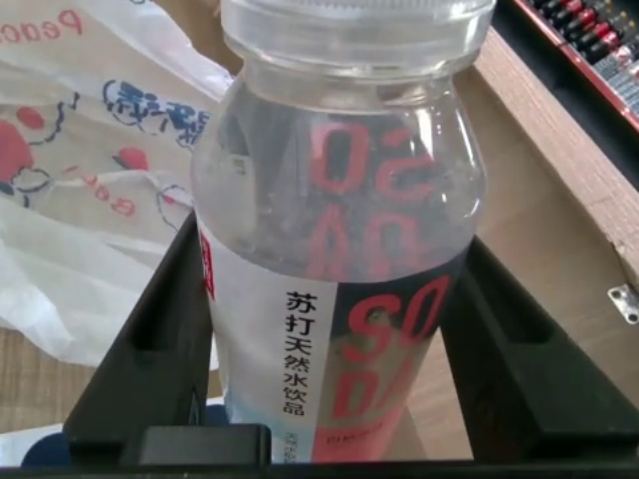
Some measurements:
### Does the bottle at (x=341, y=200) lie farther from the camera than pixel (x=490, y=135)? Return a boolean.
False

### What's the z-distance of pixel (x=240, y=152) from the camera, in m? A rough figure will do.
0.08

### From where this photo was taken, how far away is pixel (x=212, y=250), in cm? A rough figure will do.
8

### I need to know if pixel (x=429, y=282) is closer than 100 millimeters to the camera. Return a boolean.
True

